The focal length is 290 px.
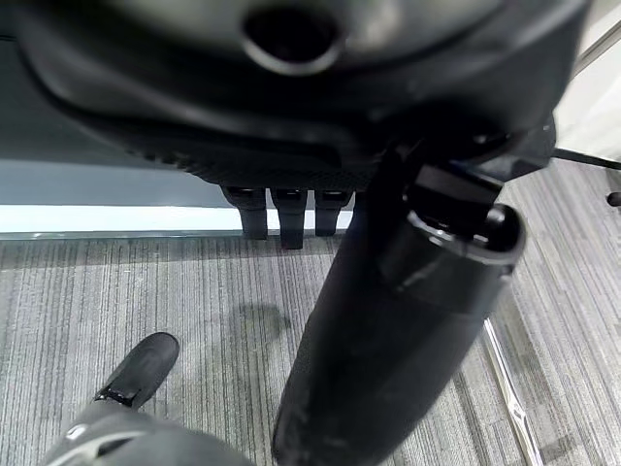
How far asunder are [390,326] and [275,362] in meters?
0.534

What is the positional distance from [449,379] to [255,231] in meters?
0.108

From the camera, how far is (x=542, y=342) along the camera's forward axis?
2.567 ft

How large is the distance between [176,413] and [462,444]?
554 millimetres

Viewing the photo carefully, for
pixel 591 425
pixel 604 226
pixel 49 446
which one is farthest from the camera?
pixel 604 226

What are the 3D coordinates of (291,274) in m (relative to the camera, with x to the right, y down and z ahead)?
(-0.069, 0.061, 0.620)

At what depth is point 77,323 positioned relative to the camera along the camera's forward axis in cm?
46.6

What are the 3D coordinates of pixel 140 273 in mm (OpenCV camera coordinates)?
(-326, 49, 521)

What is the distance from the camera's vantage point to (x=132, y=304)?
19.74 inches

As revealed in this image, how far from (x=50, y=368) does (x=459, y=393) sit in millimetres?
748

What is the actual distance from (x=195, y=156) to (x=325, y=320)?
5.1 cm

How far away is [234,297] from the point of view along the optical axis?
1.845 feet

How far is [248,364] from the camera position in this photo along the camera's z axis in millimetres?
532

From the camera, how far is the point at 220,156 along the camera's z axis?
0.063 metres

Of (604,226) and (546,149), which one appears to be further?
(604,226)

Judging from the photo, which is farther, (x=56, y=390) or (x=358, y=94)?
(x=56, y=390)

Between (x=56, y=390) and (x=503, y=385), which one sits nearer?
(x=56, y=390)

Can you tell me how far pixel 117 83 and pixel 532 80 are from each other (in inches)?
2.65

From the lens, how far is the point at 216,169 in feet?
0.229

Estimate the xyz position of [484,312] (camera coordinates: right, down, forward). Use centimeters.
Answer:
(3.4, 1.4, 6.2)

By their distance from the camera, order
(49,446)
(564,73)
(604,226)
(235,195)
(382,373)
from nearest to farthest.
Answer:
(564,73), (382,373), (235,195), (49,446), (604,226)

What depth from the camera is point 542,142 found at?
0.202ft

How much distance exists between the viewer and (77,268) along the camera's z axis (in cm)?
49.1
